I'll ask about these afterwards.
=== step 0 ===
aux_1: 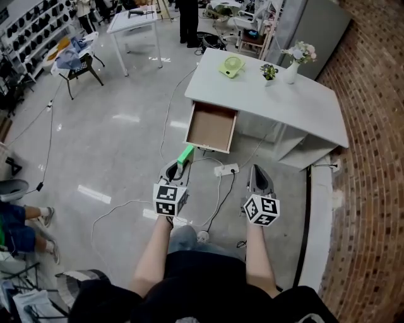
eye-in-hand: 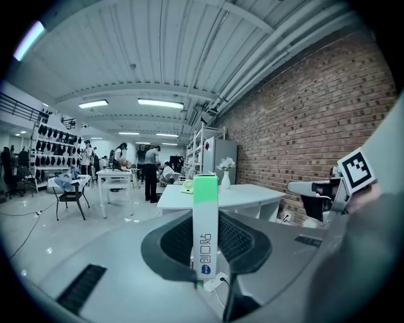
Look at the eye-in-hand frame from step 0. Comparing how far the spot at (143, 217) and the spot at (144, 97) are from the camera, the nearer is the spot at (143, 217).
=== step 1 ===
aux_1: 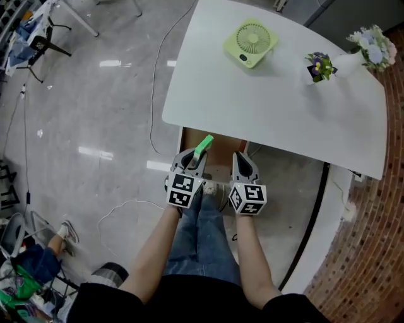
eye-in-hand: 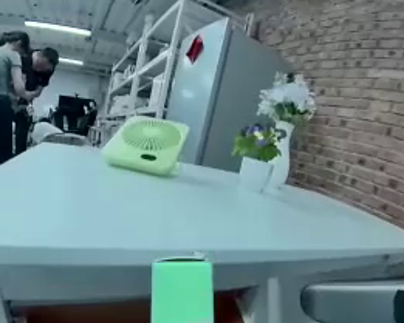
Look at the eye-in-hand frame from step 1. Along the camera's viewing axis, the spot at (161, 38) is 2.33 metres out.
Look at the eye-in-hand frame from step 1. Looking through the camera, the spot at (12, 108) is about 1.45 metres away.
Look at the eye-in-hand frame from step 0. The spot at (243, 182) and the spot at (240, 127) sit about 1.11 metres from each other.
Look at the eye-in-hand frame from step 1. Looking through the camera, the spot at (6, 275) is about 0.13 metres away.
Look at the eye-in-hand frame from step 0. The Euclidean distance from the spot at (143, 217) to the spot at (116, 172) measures 0.94 metres.
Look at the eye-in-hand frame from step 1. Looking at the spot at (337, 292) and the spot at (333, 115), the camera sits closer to the spot at (337, 292).
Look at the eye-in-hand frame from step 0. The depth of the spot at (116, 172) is 1.35 metres.
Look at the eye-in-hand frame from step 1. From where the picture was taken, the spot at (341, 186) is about 1.16 metres away.
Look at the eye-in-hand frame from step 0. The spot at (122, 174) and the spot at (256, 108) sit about 2.53 metres from each other.
